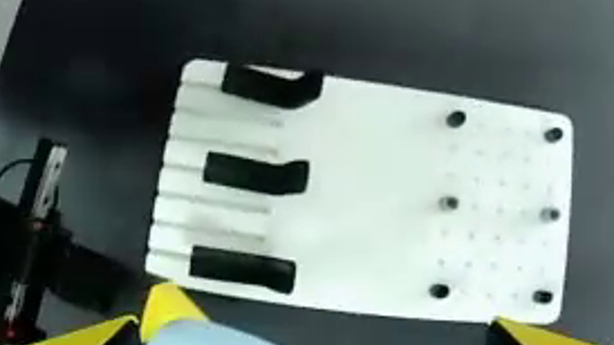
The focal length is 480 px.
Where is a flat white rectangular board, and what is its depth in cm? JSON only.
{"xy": [402, 202], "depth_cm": 32.1}
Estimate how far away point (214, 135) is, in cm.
32.3
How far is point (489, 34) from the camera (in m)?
0.357
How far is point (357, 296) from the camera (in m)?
0.308
